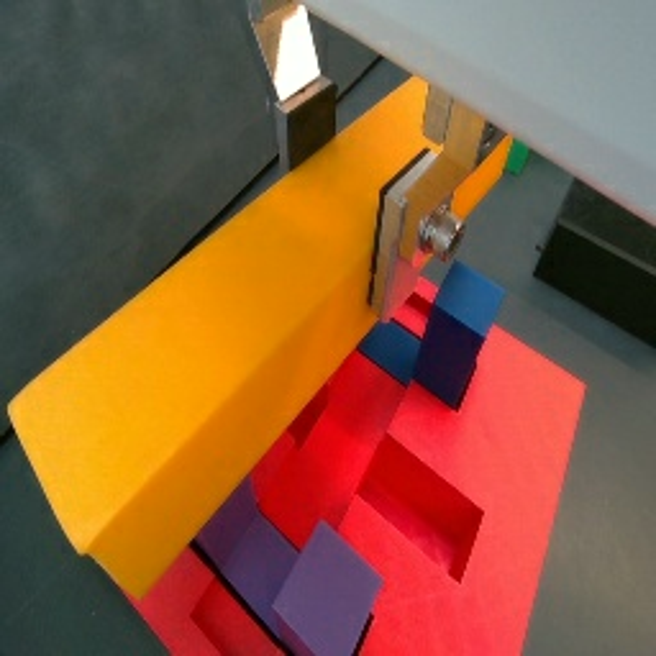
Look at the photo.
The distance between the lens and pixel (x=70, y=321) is 0.308 metres.
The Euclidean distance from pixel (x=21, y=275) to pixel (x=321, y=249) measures 0.276 metres.
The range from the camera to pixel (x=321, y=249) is 0.120 metres.
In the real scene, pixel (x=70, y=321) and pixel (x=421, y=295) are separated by 0.267 metres, point to point.
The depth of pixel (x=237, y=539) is 0.211 metres.
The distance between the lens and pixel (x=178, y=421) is 0.091 metres.
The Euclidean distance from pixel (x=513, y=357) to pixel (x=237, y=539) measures 0.193 metres.
